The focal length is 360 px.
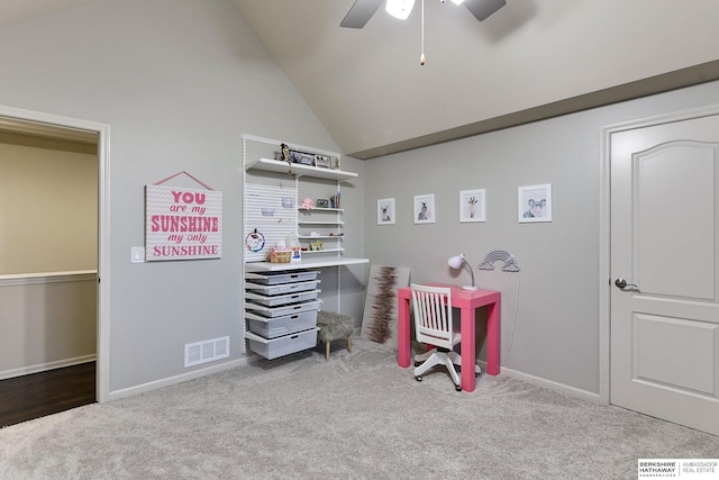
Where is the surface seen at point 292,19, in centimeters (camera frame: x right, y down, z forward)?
(-59, -195, 315)

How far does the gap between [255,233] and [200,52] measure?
1.67 meters

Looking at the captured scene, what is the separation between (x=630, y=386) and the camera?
255cm

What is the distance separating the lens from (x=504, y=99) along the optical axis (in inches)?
111

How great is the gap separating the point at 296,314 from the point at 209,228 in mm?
1091

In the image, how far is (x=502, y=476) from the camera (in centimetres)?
185

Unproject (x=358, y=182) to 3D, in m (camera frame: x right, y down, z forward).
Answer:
(-0.01, -0.72, 4.50)

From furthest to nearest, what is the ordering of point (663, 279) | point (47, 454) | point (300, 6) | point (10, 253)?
point (10, 253) > point (300, 6) > point (663, 279) > point (47, 454)

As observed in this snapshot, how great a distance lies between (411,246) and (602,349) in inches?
78.2

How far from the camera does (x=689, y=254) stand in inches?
91.6

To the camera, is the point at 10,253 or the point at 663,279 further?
the point at 10,253

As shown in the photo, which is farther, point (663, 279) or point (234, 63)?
point (234, 63)

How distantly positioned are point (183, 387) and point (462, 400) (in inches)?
88.3

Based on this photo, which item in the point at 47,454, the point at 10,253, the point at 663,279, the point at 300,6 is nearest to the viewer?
the point at 47,454

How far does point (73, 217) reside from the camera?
4.08 m

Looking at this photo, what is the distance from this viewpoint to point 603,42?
2213 millimetres

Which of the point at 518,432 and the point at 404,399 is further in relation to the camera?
the point at 404,399

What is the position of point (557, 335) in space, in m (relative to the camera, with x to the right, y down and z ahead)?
(1.62, 0.78, 2.92)

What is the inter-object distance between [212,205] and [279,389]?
168cm

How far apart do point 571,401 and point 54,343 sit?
4.65m

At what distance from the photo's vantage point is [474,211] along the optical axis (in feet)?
11.3

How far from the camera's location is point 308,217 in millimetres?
4035

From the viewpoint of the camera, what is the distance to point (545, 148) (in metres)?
2.97
